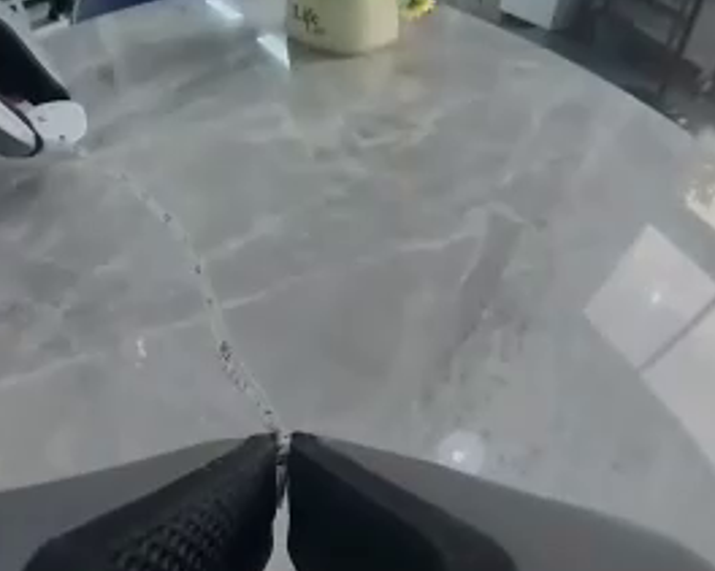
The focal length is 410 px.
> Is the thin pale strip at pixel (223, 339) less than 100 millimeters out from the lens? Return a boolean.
false
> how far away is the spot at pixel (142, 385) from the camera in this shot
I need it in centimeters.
17.4 centimeters
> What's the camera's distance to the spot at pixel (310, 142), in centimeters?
29.2 centimeters
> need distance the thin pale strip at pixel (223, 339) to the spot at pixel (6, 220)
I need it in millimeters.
202 millimeters
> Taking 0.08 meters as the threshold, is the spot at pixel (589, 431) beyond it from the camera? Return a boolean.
true
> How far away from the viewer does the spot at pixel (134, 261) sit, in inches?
8.5 inches
